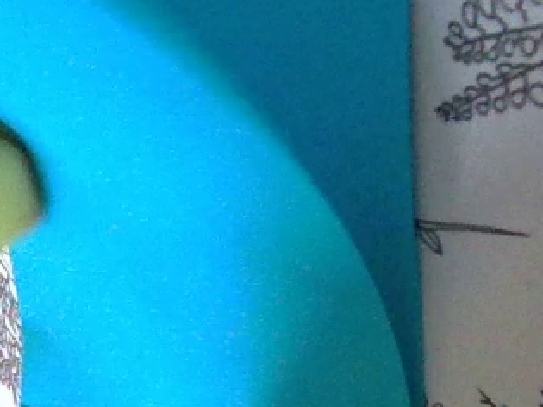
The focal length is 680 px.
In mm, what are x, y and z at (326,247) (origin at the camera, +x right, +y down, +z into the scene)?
(6, 5, 69)

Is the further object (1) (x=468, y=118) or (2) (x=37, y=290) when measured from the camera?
(2) (x=37, y=290)

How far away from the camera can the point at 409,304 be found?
6.4 centimetres

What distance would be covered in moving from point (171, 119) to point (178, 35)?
0.035 feet

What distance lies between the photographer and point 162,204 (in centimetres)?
8.8

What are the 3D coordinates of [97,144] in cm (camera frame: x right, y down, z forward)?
(-2.4, -0.8, 9.4)

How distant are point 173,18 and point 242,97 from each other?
12 mm

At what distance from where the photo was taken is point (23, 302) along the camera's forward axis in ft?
0.44

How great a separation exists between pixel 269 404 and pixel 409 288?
0.03 meters

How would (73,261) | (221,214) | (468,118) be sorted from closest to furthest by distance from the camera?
(468,118), (221,214), (73,261)

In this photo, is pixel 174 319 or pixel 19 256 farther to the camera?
pixel 19 256

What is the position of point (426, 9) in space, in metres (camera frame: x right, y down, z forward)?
(0.012, -0.016, 0.055)

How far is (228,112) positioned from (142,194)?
0.02 meters

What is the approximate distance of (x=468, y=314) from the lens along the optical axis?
0.06 m

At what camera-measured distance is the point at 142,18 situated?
7.7cm

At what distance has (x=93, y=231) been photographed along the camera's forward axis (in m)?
0.10

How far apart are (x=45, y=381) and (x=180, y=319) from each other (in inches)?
2.33

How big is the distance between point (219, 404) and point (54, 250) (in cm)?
4.4

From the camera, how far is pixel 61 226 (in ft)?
0.36

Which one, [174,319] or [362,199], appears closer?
[362,199]

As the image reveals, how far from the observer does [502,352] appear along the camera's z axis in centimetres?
5.9

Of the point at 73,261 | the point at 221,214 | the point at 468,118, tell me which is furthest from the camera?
the point at 73,261

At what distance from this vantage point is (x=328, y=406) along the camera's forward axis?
0.250 feet
